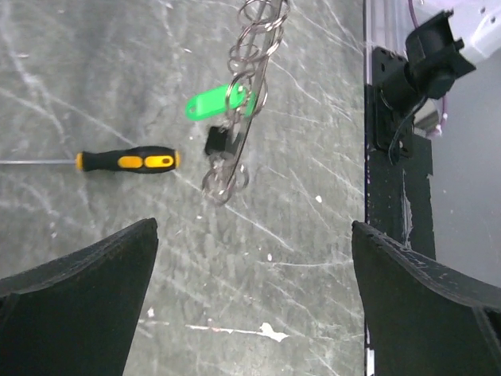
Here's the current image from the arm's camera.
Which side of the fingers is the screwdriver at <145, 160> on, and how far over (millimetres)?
From here, 125 millimeters to the left.
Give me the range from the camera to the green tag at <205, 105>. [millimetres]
251 millimeters from the camera.
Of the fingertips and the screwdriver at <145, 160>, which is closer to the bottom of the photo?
The fingertips are nearer the bottom of the photo than the screwdriver at <145, 160>.
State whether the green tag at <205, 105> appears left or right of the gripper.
For the green tag at <205, 105>, it's left.
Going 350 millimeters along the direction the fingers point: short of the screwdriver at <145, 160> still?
No
